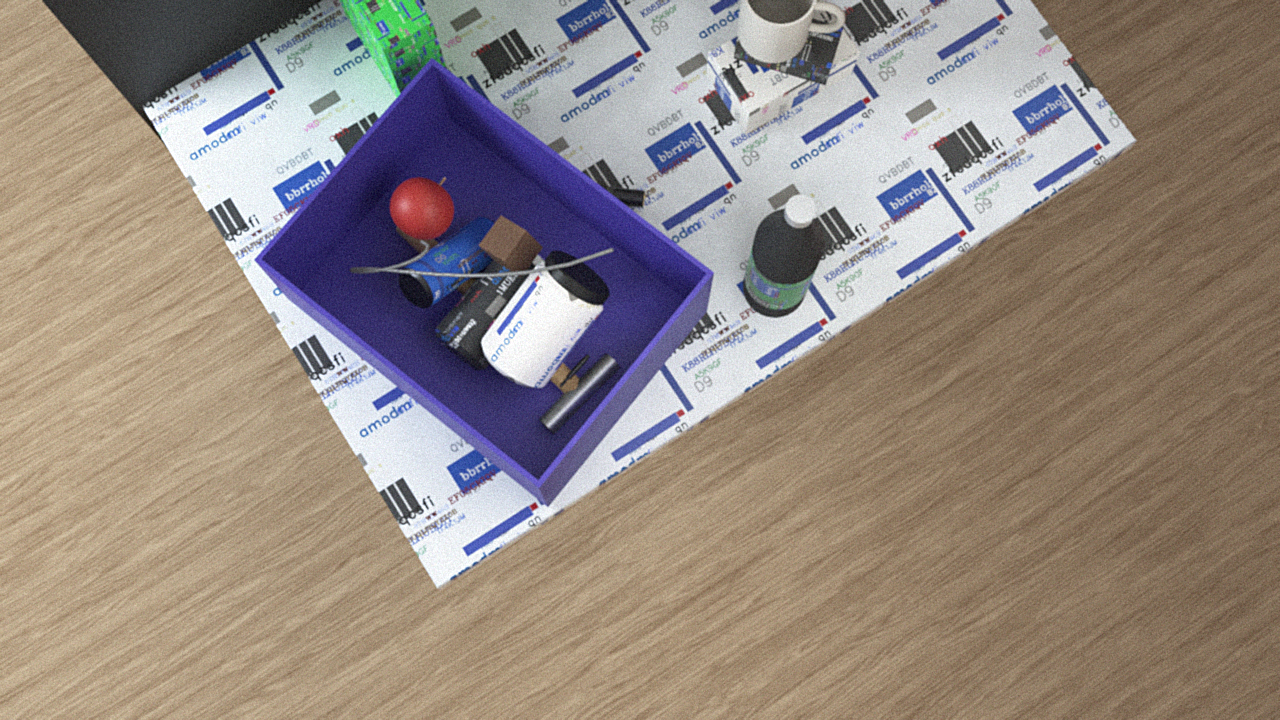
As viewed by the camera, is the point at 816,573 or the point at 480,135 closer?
the point at 480,135

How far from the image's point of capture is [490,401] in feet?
5.905

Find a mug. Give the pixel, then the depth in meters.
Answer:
[781, 37], 1.696 meters

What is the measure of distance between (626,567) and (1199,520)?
97.3 cm

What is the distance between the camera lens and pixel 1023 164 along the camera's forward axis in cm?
186.8

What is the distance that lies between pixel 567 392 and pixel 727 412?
885 mm

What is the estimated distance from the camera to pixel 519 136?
1.716 metres

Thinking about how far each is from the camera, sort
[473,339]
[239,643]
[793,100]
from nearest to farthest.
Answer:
[473,339] < [793,100] < [239,643]

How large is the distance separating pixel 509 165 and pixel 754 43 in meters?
0.339

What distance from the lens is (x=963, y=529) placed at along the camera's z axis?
2.589 meters

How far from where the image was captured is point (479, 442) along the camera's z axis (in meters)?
1.647

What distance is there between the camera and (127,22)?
5.606 ft

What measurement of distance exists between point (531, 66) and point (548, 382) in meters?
0.400

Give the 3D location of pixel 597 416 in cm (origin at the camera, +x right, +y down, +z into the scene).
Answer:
(-4.5, 6.0, 162.9)

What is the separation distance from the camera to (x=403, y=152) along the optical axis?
181.5 centimetres

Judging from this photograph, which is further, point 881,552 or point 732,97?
point 881,552

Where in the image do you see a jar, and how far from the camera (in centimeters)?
(545, 320), 166.5 centimeters

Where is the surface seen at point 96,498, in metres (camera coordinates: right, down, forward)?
(-0.921, 0.235, 2.596)

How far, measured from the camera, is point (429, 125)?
5.999 ft
